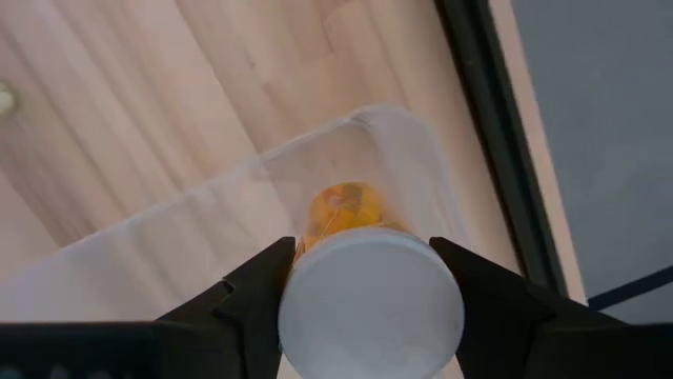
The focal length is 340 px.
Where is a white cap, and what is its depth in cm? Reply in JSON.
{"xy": [372, 314], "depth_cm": 8.2}
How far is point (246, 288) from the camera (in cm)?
7.0
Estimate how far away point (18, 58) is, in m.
0.196
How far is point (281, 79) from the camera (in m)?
0.205
